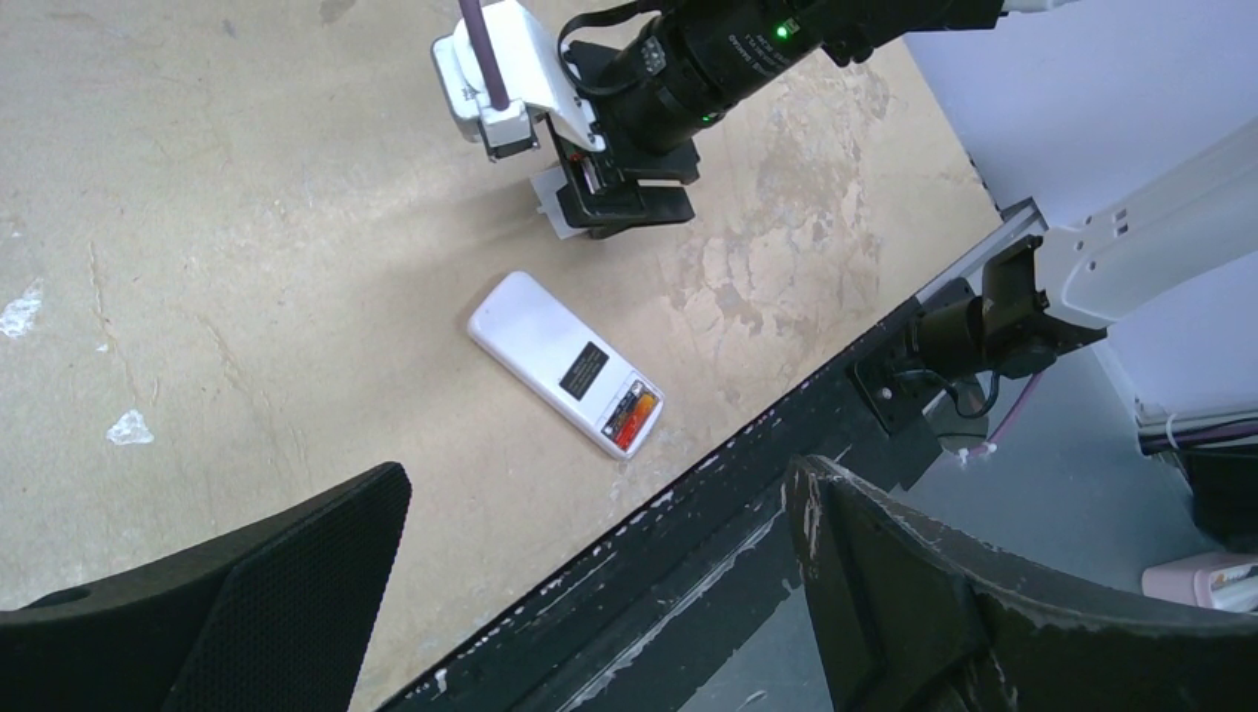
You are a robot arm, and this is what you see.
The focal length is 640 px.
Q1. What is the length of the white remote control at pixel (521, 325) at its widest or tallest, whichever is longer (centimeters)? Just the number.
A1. 13.2

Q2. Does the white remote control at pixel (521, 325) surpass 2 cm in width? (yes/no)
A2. yes

